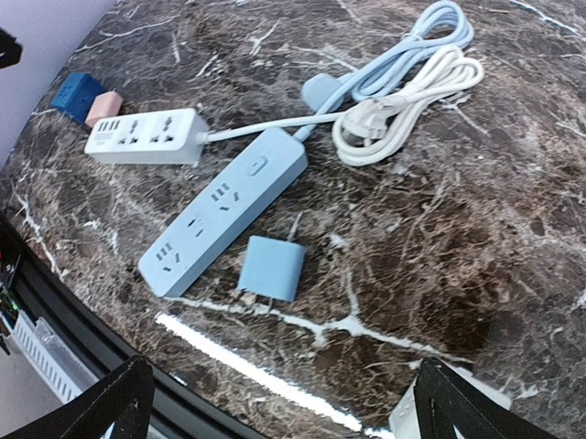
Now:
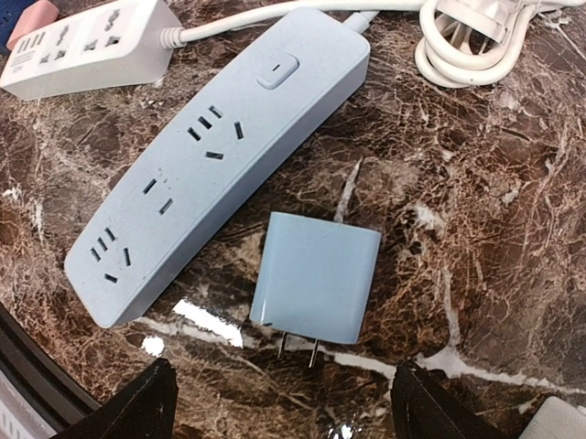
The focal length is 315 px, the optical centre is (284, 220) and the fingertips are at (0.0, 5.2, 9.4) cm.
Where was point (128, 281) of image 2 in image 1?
[176, 270]
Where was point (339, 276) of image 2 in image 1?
[278, 265]
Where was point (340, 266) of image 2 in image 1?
[279, 260]
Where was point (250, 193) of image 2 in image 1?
[243, 229]
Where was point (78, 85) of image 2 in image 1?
[144, 161]
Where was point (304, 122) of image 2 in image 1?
[267, 193]
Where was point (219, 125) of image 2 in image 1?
[227, 193]
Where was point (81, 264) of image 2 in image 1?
[149, 262]
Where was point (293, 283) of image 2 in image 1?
[257, 269]
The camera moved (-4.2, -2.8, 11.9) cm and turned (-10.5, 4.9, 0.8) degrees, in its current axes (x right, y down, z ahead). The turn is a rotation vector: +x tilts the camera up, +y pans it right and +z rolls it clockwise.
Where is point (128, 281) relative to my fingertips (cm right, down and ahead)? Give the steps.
In image 1: (176, 270)
Lens distortion: noticeable, but triangulation still works here
Without the rotation = (176, 270) rotated by (10.5, -4.9, -0.8) degrees = (147, 214)
Parallax in y = 214 − 281 = -67 px
Pixels from centre = 214 − 220 = -6 px
Depth = (focal length × move down − pixels from centre × move ahead) ÷ parallax = (315 × (-2.8) − (-6) × 11.9) ÷ (-67) = (-882 − (-71.4)) ÷ (-67) = -810.6 ÷ (-67) = 12.1 cm
Right of the camera ≈ -6.6 cm
Down from the camera ≈ 2.6 cm
Offset = (right, down, depth) − fingertips = (-6.6, 2.6, 12.1) − (0.0, 5.2, 9.4) = (-6.6, -2.6, 2.7) cm
Between the fingers? no
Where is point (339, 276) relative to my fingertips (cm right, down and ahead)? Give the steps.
In image 1: (278, 265)
Lens distortion: small
Without the rotation = (278, 265) rotated by (10.5, -4.9, -0.8) degrees = (251, 207)
Parallax in x = 251 − 339 = -88 px
Pixels from centre = 251 − 284 = -33 px
Depth = (focal length × move right − pixels from centre × move ahead) ÷ parallax = (315 × (-4.2) − (-33) × 11.9) ÷ (-88) = (-1323 − (-392.7)) ÷ (-88) = -930.3 ÷ (-88) = 10.6 cm
Right of the camera = (x − centre x) × depth ÷ focal length = (339 − 284) × 10.6 ÷ 315 = 1.9 cm
Down from the camera = (y − centre y) × depth ÷ focal length = (276 − 220) × 10.6 ÷ 315 = 1.9 cm
Offset = (right, down, depth) − fingertips = (1.9, 1.9, 10.6) − (0.0, 5.2, 9.4) = (1.9, -3.3, 1.2) cm
Between the fingers? no
